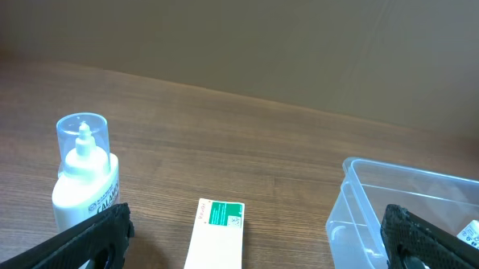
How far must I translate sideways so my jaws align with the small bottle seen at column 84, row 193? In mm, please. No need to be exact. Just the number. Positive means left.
123
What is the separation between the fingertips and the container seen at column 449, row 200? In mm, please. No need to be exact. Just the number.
329
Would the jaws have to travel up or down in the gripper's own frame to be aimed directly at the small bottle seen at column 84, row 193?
down
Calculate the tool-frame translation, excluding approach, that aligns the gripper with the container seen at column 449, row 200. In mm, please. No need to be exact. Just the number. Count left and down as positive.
-235, 151
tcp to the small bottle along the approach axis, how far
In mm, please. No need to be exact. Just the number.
73
